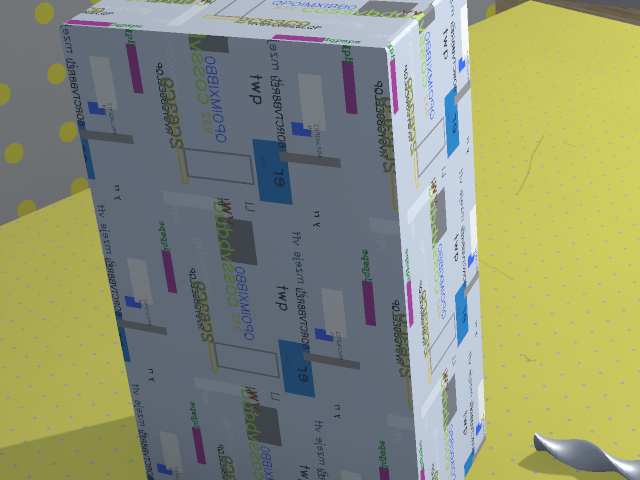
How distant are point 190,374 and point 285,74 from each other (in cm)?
11.1

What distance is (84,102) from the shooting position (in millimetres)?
377

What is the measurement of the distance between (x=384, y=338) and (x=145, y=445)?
105 millimetres

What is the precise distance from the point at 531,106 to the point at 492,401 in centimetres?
25.6

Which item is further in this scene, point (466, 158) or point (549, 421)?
point (549, 421)

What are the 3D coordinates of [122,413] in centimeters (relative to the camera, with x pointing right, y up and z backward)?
(-7.1, -6.2, -48.4)

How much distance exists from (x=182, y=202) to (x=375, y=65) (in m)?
0.078

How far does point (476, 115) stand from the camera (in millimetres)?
684

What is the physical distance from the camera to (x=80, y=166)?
694mm

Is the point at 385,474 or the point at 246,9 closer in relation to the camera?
the point at 246,9

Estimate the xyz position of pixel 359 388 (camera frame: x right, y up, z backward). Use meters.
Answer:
(0.011, -0.042, -0.384)

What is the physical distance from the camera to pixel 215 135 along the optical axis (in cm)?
36.3

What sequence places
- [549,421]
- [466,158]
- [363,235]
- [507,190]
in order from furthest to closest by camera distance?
[507,190]
[549,421]
[466,158]
[363,235]

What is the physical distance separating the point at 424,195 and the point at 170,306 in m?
0.087

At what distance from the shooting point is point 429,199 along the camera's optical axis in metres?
0.370

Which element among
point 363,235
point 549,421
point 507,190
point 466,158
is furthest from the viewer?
point 507,190

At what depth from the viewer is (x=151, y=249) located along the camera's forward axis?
39.3 cm

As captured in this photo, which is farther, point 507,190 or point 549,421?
point 507,190

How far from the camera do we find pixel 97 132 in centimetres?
38.0

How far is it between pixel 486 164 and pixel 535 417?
0.654ft

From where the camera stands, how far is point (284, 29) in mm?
348

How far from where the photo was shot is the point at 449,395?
0.408 meters

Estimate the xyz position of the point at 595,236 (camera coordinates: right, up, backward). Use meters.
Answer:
(0.115, 0.001, -0.564)
